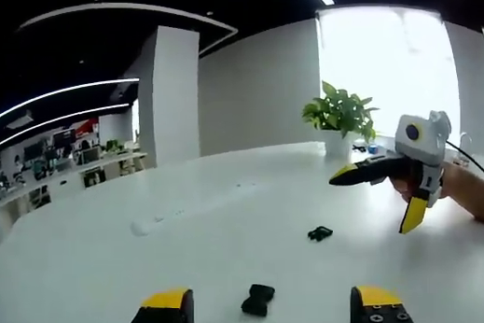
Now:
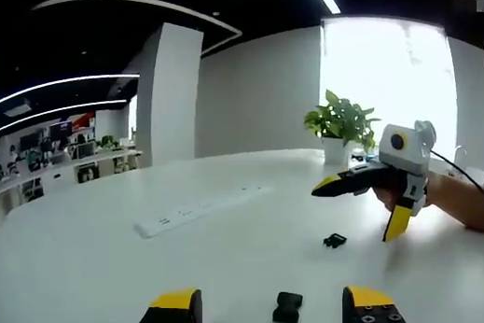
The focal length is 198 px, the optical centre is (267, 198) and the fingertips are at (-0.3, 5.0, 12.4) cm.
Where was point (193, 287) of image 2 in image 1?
[185, 286]
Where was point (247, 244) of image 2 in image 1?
[239, 240]
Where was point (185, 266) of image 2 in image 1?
[177, 264]
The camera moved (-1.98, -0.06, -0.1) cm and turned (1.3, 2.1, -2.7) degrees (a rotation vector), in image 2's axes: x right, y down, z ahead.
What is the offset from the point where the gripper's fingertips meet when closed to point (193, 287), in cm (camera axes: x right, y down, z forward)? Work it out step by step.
Same point in image 1: (185, 286)
Lens distortion: too large to triangulate
Depth ≈ 14.8 cm
Right of the camera ≈ -6.3 cm
Down from the camera ≈ 7.6 cm
Offset = (right, down, depth) - fingertips = (-6.3, 7.6, 14.8) - (-0.3, 5.0, 12.4) = (-6.0, 2.6, 2.4) cm
If I closed now, would that point be between the fingertips? no
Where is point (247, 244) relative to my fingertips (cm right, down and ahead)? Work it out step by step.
Same point in image 1: (239, 240)
Lens distortion: small
Without the rotation = (239, 240) rotated by (-1.3, -2.1, 2.7) degrees = (229, 243)
Disparity in x = 229 - 247 = -18 px
Pixels from centre = 229 - 267 = -38 px
Depth = (focal length · move right - pixels from centre · move ahead) / disparity = (198 · (-1.98) - (-38) · (-0.1)) / (-18) = (-392.04 - 3.8) / (-18) = -395.84 / (-18) = 22.0 cm
Right of the camera = (x - centre x) · depth / focal length = (247 - 267) · 22.0 / 198 = -2.2 cm
Down from the camera = (y - centre y) · depth / focal length = (244 - 198) · 22.0 / 198 = 5.1 cm
Offset = (right, down, depth) - fingertips = (-2.2, 5.1, 22.0) - (-0.3, 5.0, 12.4) = (-1.9, 0.1, 9.6) cm
If I closed now, would that point be between the fingertips? no
